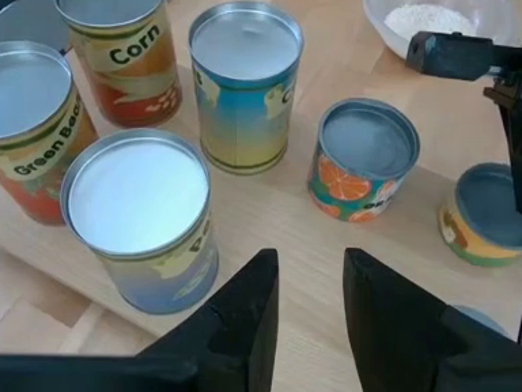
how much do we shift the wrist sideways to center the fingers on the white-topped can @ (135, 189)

left: 7.2 centimeters

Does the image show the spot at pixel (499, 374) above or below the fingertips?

below

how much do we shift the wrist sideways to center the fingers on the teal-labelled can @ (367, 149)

right: 5.4 centimeters

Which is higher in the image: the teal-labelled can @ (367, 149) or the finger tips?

the teal-labelled can @ (367, 149)

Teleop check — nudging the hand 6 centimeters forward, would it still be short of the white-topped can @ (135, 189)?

yes

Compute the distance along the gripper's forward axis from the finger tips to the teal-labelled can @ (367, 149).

18.0 centimeters

